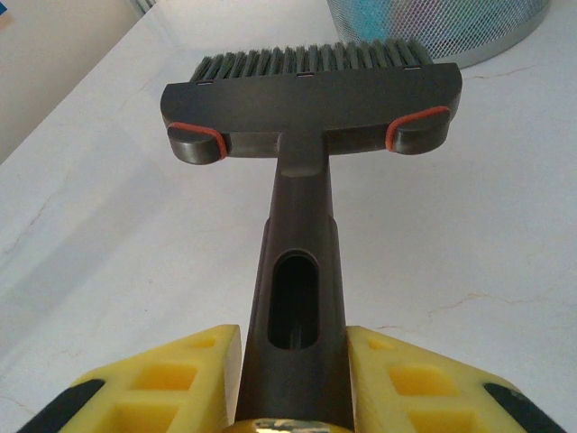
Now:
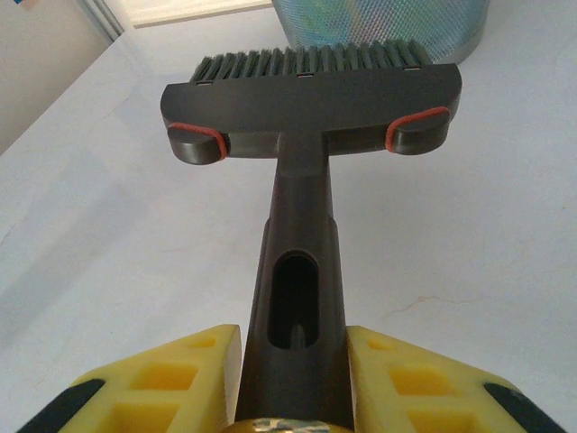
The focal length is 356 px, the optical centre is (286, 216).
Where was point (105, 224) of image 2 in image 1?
[138, 200]
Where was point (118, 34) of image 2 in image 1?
[150, 6]
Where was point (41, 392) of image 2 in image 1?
[79, 364]
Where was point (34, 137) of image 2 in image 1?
[67, 110]
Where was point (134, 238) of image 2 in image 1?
[168, 217]
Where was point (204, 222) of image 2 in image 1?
[239, 203]
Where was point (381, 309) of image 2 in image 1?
[427, 304]
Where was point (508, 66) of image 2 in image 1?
out of view
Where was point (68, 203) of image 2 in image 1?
[101, 178]
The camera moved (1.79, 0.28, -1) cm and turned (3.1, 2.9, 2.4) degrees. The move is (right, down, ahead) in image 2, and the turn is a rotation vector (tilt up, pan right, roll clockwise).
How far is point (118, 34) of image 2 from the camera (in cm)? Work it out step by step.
Same point in image 1: (150, 6)
Lens distortion: small
Corrected for the turn = (150, 6) rotated by (-3.1, -2.9, -2.4) degrees = (125, 33)
Parallax in x = 125 - 118 = 7 px, too small to triangulate
Depth by eye: about 78.0 cm
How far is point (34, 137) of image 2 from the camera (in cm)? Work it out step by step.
Same point in image 1: (67, 110)
Lens distortion: small
Corrected for the turn = (67, 110) rotated by (-3.1, -2.9, -2.4) degrees = (41, 137)
Parallax in x = 41 - 34 = 7 px, too small to triangulate
Depth by eye: about 59.4 cm
